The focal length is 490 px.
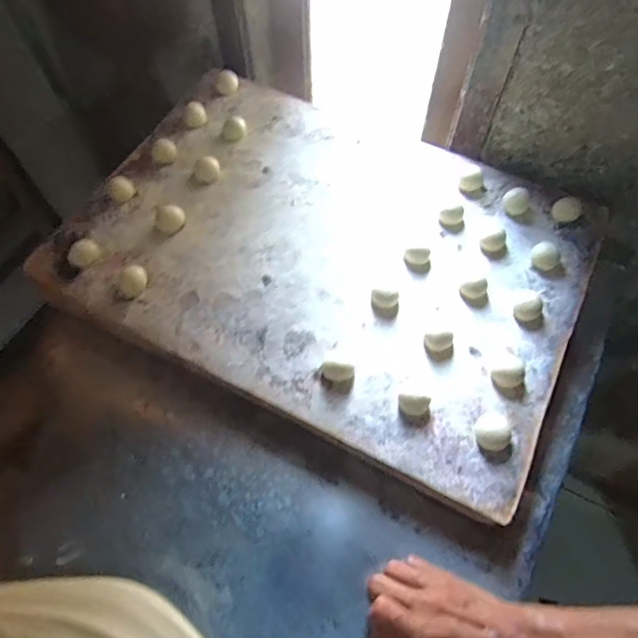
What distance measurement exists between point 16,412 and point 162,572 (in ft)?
0.850

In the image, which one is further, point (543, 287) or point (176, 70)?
point (176, 70)

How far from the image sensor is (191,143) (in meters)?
0.683

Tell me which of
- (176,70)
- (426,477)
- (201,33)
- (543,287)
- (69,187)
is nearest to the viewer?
(426,477)

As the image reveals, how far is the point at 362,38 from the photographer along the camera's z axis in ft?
2.520

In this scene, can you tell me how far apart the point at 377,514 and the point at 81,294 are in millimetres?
419

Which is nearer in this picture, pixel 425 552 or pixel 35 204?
pixel 425 552

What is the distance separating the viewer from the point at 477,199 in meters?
0.633

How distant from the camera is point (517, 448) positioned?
1.577 feet

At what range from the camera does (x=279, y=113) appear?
0.720 meters

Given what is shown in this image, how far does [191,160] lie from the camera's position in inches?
26.45

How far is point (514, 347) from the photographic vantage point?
0.537m

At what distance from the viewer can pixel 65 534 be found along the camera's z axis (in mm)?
491

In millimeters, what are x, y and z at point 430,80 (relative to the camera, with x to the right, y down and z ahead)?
(174, -372, 759)

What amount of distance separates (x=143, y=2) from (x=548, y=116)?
26.15 inches

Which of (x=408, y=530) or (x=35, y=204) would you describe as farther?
(x=35, y=204)

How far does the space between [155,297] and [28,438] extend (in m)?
0.208

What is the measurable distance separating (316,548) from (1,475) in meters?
0.340

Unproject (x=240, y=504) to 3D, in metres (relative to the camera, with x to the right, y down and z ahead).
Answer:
(-0.080, 0.188, 0.494)

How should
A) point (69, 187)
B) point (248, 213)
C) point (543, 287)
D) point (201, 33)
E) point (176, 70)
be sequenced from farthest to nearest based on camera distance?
point (69, 187), point (176, 70), point (201, 33), point (248, 213), point (543, 287)

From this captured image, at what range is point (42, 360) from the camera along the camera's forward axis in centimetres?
59.8

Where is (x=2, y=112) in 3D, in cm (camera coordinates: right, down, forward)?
(-90.2, -59.0, 138.8)

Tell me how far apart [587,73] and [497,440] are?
1.386ft
